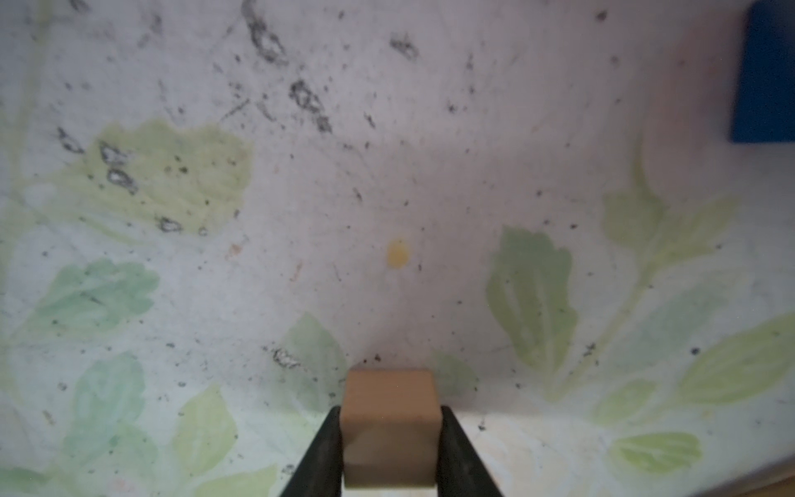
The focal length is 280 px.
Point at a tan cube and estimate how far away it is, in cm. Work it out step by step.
Position in the image: (390, 416)
Edges: (340, 429), (440, 429)
Size in the image = 440 - 340 = 100 px
Physical size ≈ 2.9 cm
Distance = focal length · physical size / size in the image = 280 · 2.9 / 100 = 8.1 cm
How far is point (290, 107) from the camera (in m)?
0.071
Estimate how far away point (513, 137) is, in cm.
7.4
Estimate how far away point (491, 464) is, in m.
0.113
